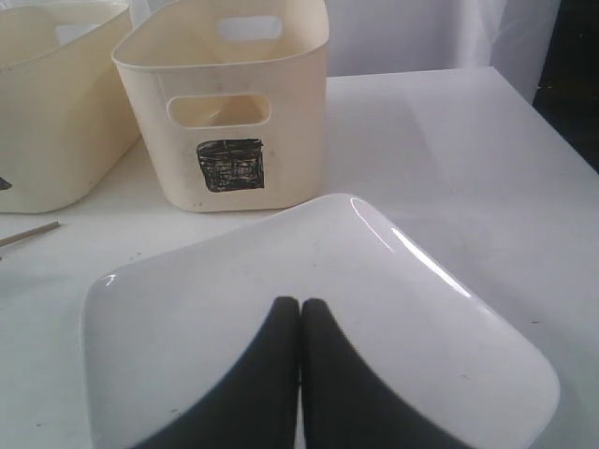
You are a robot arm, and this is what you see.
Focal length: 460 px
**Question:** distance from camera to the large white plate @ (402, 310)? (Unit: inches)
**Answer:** The depth is 12.6 inches.

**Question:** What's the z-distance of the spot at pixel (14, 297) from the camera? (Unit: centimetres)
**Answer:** Somewhere near 35.3 centimetres.

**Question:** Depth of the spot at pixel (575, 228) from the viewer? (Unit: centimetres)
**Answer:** 38.6 centimetres.

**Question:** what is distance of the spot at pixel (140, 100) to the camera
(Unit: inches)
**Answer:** Roughly 13.3 inches from the viewpoint.

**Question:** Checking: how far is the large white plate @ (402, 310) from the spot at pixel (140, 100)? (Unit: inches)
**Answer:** Around 9.5 inches, point to point.

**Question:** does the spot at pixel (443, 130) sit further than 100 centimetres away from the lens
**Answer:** No.

